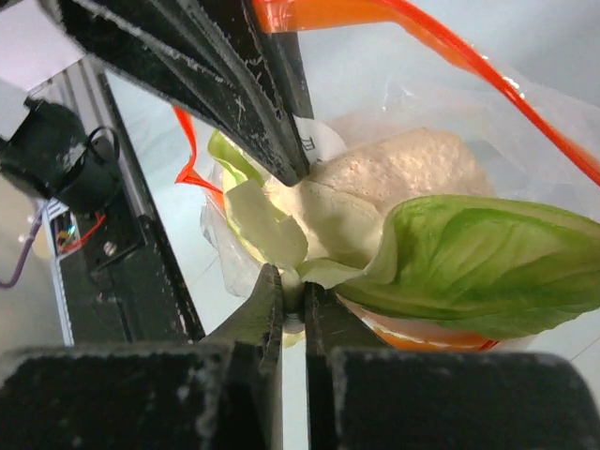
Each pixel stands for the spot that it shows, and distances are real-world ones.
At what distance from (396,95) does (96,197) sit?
0.362 metres

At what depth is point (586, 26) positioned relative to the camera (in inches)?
16.91

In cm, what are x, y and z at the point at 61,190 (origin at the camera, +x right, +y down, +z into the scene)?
(-25.2, -3.6, 42.1)

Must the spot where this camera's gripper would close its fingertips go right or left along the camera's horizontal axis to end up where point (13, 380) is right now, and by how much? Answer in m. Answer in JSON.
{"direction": "left", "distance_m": 0.023}

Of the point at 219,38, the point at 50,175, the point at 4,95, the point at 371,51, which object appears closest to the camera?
the point at 219,38

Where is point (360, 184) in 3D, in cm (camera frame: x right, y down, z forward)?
(1.9, -1.3, 12.4)

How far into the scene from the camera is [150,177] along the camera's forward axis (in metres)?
0.499

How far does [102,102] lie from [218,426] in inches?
25.81

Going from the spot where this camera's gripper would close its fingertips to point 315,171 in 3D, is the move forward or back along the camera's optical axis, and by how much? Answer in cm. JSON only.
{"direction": "back", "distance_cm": 2.3}

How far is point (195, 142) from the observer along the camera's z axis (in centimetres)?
50.0

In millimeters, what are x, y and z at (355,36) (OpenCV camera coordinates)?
(71, -241, 514)

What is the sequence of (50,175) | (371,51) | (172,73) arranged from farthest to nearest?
1. (371,51)
2. (50,175)
3. (172,73)

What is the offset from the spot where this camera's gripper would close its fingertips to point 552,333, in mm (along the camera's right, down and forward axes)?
(196, 66, 159)

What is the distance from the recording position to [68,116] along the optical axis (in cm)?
39.9

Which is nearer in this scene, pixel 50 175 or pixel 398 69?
pixel 50 175

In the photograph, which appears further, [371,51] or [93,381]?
[371,51]

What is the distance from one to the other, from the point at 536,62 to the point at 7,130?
52.2 cm

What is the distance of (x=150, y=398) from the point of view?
0.106 ft

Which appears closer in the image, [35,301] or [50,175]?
[50,175]

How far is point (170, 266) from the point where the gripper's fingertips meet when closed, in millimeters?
315

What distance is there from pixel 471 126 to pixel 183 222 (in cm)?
32.5

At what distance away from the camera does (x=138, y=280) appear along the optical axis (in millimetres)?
427

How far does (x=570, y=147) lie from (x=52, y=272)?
566 mm

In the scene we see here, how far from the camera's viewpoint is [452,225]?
0.100 m

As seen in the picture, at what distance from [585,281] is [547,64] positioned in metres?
0.427

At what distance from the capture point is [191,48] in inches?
3.94

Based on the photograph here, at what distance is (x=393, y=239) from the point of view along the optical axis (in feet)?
0.354
